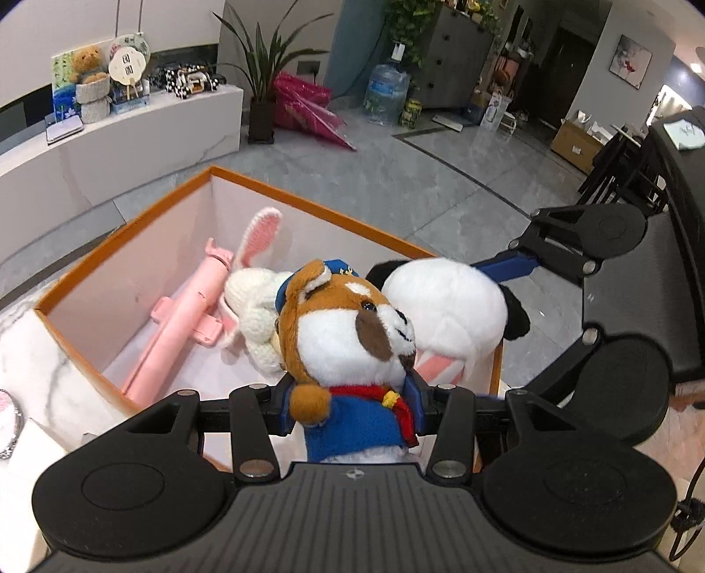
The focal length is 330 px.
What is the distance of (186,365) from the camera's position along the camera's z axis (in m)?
0.24

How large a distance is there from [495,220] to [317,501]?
1.43m

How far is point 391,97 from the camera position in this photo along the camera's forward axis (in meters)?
1.62

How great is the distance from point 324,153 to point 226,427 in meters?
1.41

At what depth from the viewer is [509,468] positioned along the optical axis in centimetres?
5.5

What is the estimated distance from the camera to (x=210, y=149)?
1.09m

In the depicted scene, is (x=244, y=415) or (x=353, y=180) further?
(x=353, y=180)

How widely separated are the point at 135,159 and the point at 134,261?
98.8 cm

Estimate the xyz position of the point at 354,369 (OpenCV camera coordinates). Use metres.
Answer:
(0.000, 0.025, 0.108)

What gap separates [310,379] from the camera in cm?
11.1

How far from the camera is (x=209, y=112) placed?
38.34 inches

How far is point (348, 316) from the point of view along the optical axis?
11.4 centimetres

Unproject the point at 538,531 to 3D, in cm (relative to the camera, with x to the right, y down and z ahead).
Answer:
(3.0, 3.9, 3.7)

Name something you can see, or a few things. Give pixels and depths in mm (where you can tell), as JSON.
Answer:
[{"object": "potted plant", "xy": [262, 88], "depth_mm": 1138}, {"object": "knitted white rabbit", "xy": [254, 309], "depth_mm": 225}, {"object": "orange-rimmed box", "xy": [309, 205]}, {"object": "white plush", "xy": [445, 304]}, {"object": "white marble table", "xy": [31, 353]}, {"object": "brown-and-white plush dog", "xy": [353, 326], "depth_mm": 112}]

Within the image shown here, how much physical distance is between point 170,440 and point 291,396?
0.05m

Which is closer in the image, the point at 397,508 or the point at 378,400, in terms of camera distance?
the point at 397,508

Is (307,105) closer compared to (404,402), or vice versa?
(404,402)

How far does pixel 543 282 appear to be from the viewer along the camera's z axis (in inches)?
43.54
